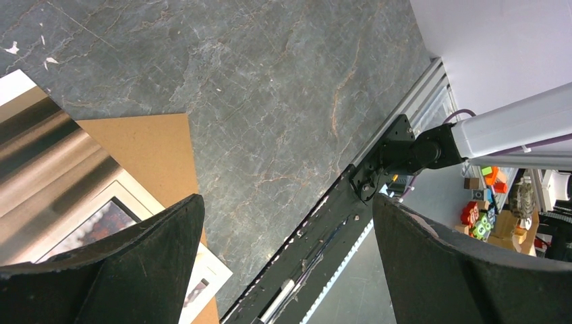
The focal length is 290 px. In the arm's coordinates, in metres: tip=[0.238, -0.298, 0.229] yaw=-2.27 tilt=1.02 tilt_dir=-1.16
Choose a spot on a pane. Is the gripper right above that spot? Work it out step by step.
Pane: pixel (110, 219)
Spot straight below the gripper: (175, 178)
Error right in the image ≈ -0.064 m
Error up in the image ≈ -0.038 m
Image right, in the arm's axes = (cos(yaw), sin(yaw)) = (cos(-2.27), sin(-2.27)) = (-0.644, -0.765)
Image up, in the arm's axes = (-sin(yaw), cos(yaw)) = (0.765, -0.644)
Move = error right × image right + error up × image up = -0.064 × (-0.644, -0.765) + (-0.038) × (0.765, -0.644) = (0.012, 0.073) m
Goal = tip + move = (0.238, -0.298) + (0.012, 0.073) = (0.250, -0.225) m
Length of the move = √(0.012² + 0.073²) = 0.074 m
Lined up (within 0.02 m)? 0.074 ≥ 0.02, so no
